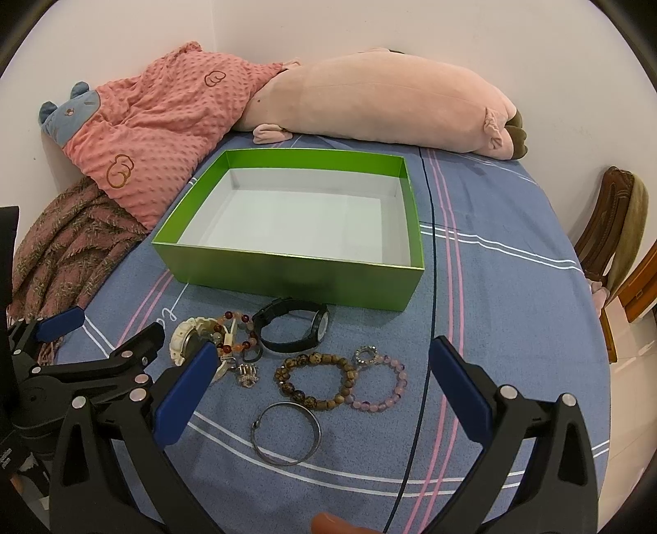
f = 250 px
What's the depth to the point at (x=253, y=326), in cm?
24 centimeters.

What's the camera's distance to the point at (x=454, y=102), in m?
0.39 meters.

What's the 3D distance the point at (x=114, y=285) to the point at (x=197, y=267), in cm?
18 centimeters.

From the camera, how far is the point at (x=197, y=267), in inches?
10 inches.

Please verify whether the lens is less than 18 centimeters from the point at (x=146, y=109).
No.

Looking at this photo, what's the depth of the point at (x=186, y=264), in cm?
25 centimeters.

